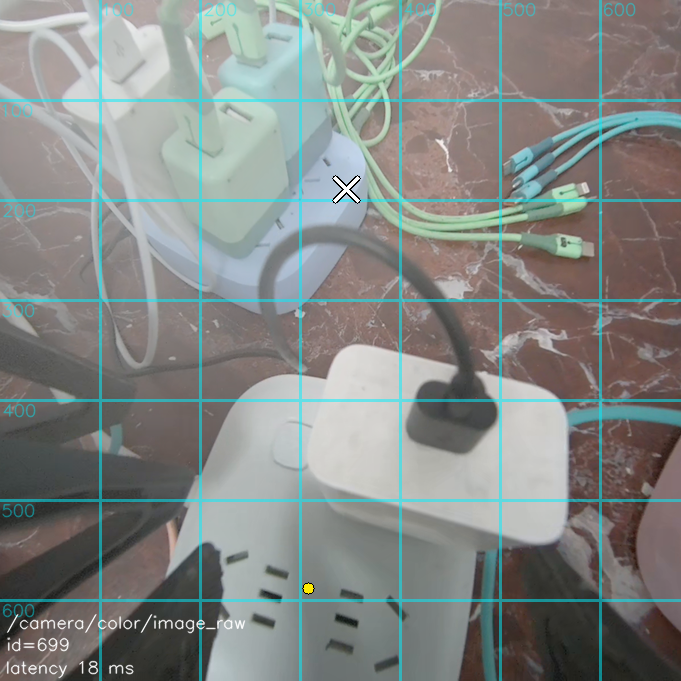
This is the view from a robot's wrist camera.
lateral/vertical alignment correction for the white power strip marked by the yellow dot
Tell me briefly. Go 1.7 cm to the left and 3.4 cm down.
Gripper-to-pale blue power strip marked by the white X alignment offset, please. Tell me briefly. Jog 0.8 cm to the left and 6.5 cm up.
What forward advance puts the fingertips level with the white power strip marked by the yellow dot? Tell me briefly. 1.5 cm more.
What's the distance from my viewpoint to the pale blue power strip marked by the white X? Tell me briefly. 19.0 cm or so.
